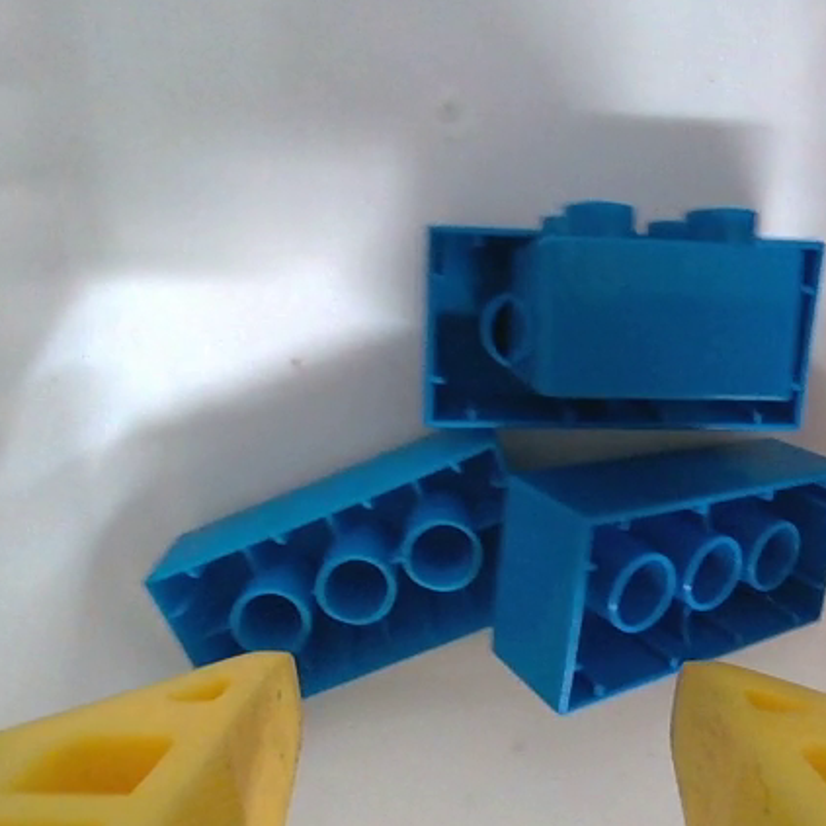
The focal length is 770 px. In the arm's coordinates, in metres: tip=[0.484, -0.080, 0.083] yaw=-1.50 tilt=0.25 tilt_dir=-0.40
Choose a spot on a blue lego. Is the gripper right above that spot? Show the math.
Blue lego: pixel (655, 563)
Spot straight below the gripper: (464, 573)
Error right in the picture ≈ 0.027 m
Error up in the picture ≈ 0.007 m
Picture right, in the arm's axes = (cos(yaw), sin(yaw)) = (cos(-1.50), sin(-1.50)) = (0.071, -0.997)
Picture up, in the arm's axes = (-sin(yaw), cos(yaw)) = (0.997, 0.071)
Move = error right × picture right + error up × picture up = 0.027 × (0.071, -0.997) + 0.007 × (0.997, 0.071) = (0.009, -0.026) m
Goal = tip + move = (0.484, -0.080) + (0.009, -0.026) = (0.493, -0.106) m
Distance to move = √(0.009² + (-0.026)²) = 0.028 m
Lined up (within 0.02 m)? 0.028 ≥ 0.02, so no
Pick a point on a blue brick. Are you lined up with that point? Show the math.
Blue brick: pixel (580, 321)
Spot straight below the gripper: (464, 573)
Error right in the picture ≈ 0.011 m
Error up in the picture ≈ 0.044 m
Picture right, in the arm's axes = (cos(yaw), sin(yaw)) = (cos(-1.50), sin(-1.50)) = (0.071, -0.997)
Picture up, in the arm's axes = (-sin(yaw), cos(yaw)) = (0.997, 0.071)
Move = error right × picture right + error up × picture up = 0.011 × (0.071, -0.997) + 0.044 × (0.997, 0.071) = (0.045, -0.008) m
Goal = tip + move = (0.484, -0.080) + (0.045, -0.008) = (0.529, -0.088) m
Distance to move = √(0.045² + (-0.008)²) = 0.046 m
Lined up (within 0.02 m)? 0.046 ≥ 0.02, so no
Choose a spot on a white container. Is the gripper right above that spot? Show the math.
White container: pixel (165, 168)
Spot straight below the gripper: (464, 573)
Error right in the picture ≈ -0.050 m
Error up in the picture ≈ 0.066 m
Picture right, in the arm's axes = (cos(yaw), sin(yaw)) = (cos(-1.50), sin(-1.50)) = (0.071, -0.997)
Picture up, in the arm's axes = (-sin(yaw), cos(yaw)) = (0.997, 0.071)
Move = error right × picture right + error up × picture up = -0.050 × (0.071, -0.997) + 0.066 × (0.997, 0.071) = (0.062, 0.055) m
Goal = tip + move = (0.484, -0.080) + (0.062, 0.055) = (0.546, -0.025) m
Distance to move = √(0.062² + 0.055²) = 0.083 m
Lined up (within 0.02 m)? 0.083 ≥ 0.02, so no
